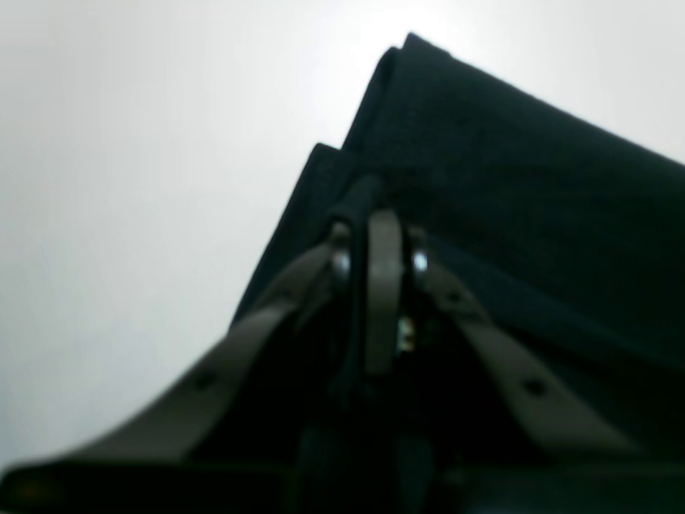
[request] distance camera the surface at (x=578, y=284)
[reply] I'd estimate 15.8 centimetres.
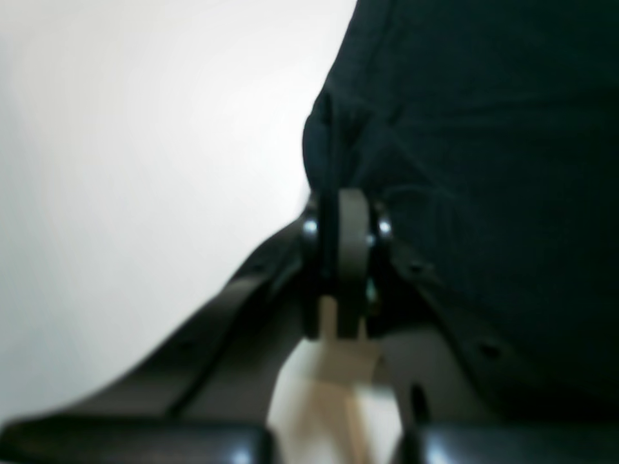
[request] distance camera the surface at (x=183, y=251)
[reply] I'd estimate 19.0 centimetres.
